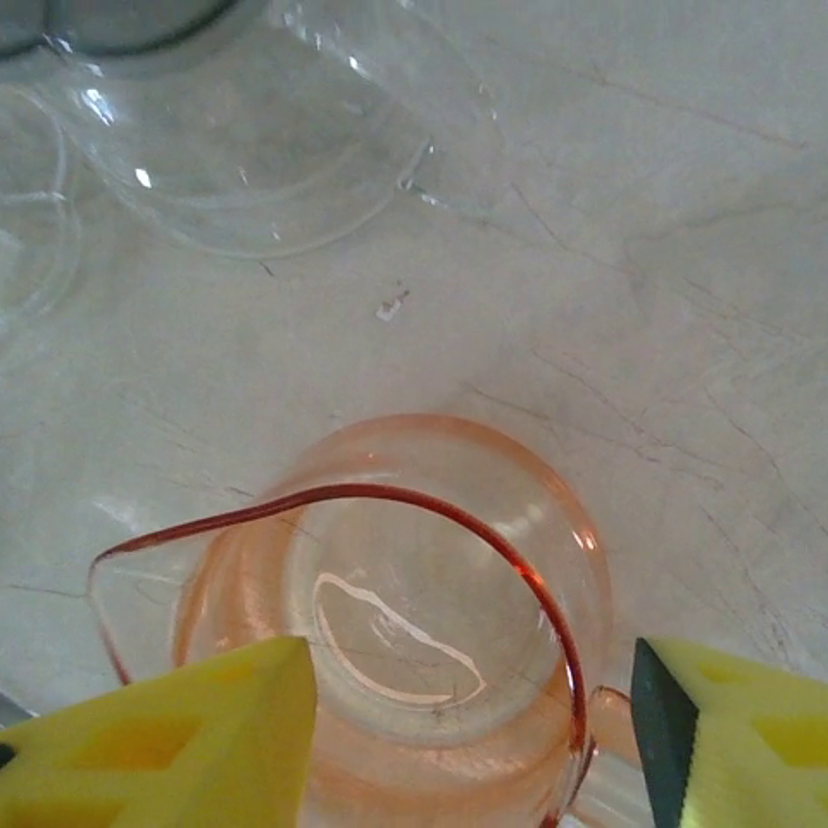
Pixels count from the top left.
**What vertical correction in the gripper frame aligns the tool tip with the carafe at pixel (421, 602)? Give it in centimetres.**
6.1 cm down.

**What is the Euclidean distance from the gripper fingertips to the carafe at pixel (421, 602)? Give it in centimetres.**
~10.3 cm.

